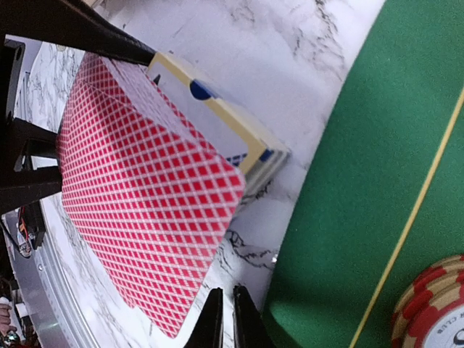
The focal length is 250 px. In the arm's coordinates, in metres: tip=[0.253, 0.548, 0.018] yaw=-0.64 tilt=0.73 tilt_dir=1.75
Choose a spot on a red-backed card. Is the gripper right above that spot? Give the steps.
Red-backed card: pixel (152, 196)
Spot straight below the gripper: (233, 295)
Error right in the picture: about -0.005 m
Error up in the picture: about 0.045 m
Picture right, in the arm's axes = (cos(yaw), sin(yaw)) = (cos(-0.64), sin(-0.64)) = (0.802, -0.597)
Picture up, in the arm's axes = (-sin(yaw), cos(yaw)) = (0.597, 0.802)
Move = error right * picture right + error up * picture up = -0.005 * (0.802, -0.597) + 0.045 * (0.597, 0.802) = (0.023, 0.039) m
New position = tip + move = (0.253, 0.548) + (0.023, 0.039) = (0.276, 0.587) m
Distance to move = sqrt(0.023^2 + 0.039^2) = 0.045 m
Lined up (within 0.02 m)? 0.045 >= 0.02, so no
